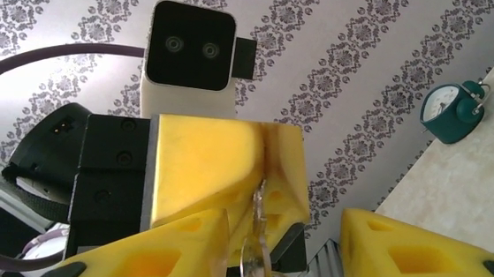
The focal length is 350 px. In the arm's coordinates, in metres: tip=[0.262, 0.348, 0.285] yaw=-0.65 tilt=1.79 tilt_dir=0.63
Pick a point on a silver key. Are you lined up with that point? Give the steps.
Silver key: pixel (259, 228)
Spot straight below the gripper: (285, 225)
Error right in the image ≈ -0.006 m
Error up in the image ≈ 0.003 m
Image right, in the arm's axes = (cos(yaw), sin(yaw)) = (cos(-0.65), sin(-0.65)) = (0.796, -0.605)
Image up, in the arm's axes = (-sin(yaw), cos(yaw)) = (0.605, 0.796)
Move = error right × image right + error up × image up = -0.006 × (0.796, -0.605) + 0.003 × (0.605, 0.796) = (-0.003, 0.006) m
New position = tip + move = (0.262, 0.348) + (-0.003, 0.006) = (0.259, 0.354) m
Distance to move = √((-0.003)² + 0.006²) = 0.007 m
Lined up (within 0.02 m)? 0.007 < 0.02, so yes
